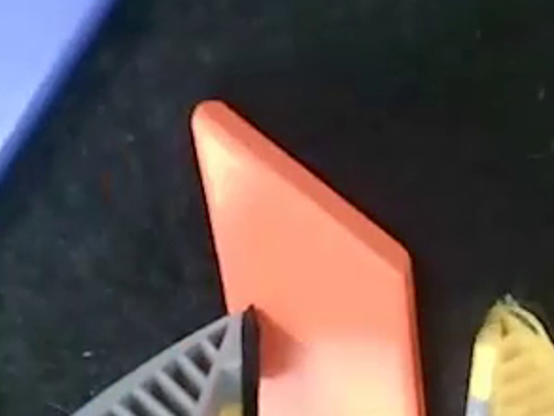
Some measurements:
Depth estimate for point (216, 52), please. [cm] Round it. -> approx. 11 centimeters
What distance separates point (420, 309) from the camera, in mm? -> approx. 123 millimeters
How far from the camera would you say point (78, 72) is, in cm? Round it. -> approx. 11 centimeters
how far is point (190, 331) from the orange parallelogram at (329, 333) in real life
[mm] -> approx. 21 millimeters
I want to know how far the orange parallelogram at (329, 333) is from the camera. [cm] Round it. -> approx. 12 centimeters
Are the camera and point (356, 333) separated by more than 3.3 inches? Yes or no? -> yes
